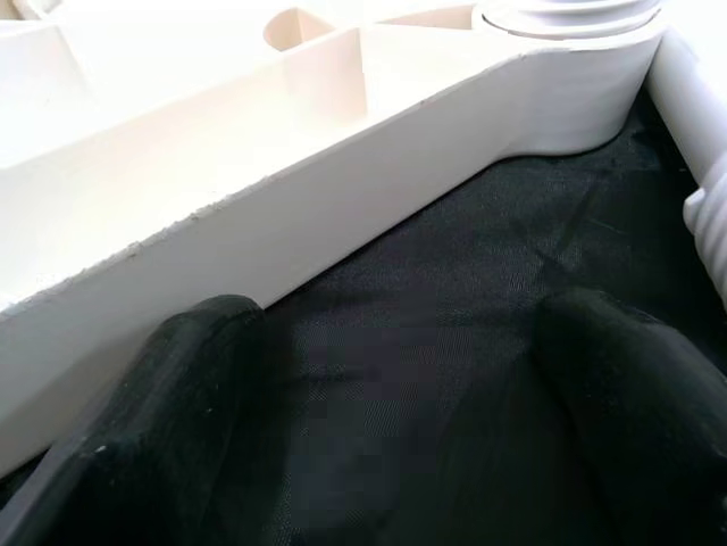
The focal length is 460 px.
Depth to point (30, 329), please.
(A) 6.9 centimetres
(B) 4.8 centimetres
(A)
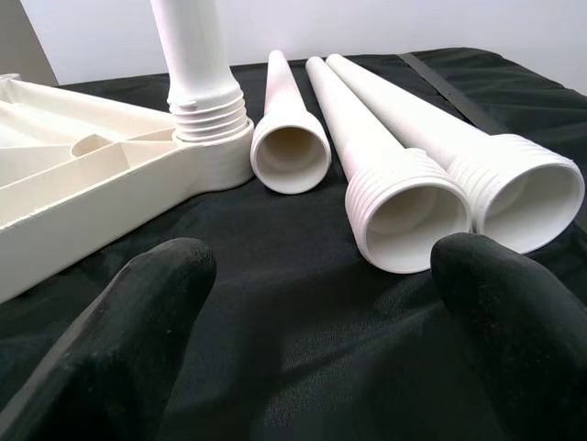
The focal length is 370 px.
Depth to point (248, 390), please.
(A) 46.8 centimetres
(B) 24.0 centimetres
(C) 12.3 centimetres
(C)
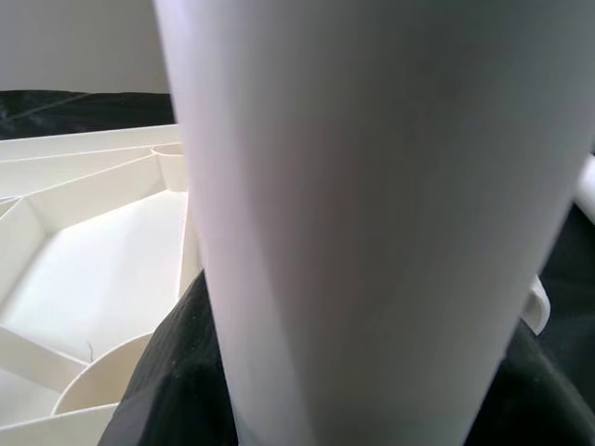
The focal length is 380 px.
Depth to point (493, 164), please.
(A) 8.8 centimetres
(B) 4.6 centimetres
(B)
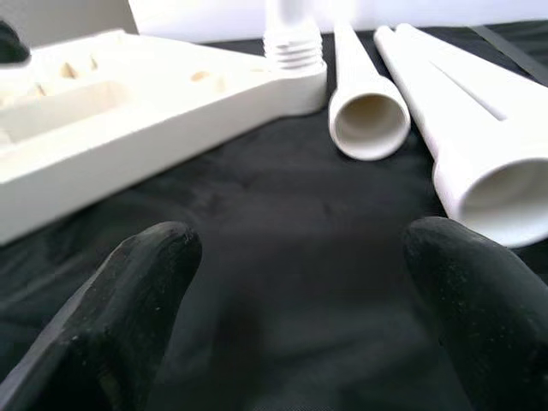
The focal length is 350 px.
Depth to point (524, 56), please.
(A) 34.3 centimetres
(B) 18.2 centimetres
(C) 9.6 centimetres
(A)
